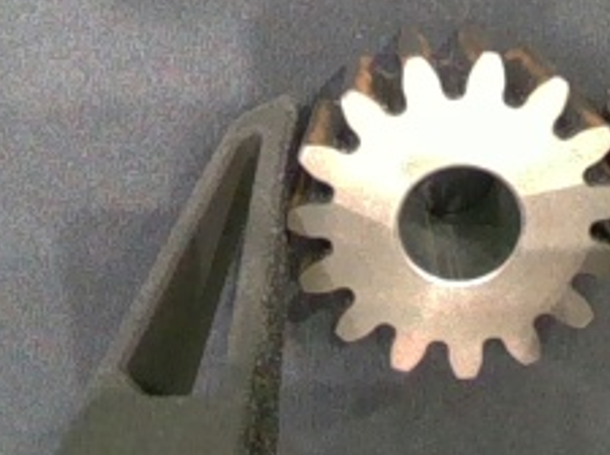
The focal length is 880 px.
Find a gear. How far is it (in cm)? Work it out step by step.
Location: (464, 209)
Opposite edges: (442, 342), (483, 42)
Apparent size = √((483 − 442)² + (342 − 42)²) = 303 px
Real size ≈ 3.8 cm
Distance from the camera = focal length × real size ÷ apparent size = 880 × 3.8 ÷ 303 = 11.0 cm
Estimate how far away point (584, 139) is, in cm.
10.5
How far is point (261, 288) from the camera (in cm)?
8.5
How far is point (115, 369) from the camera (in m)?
0.077
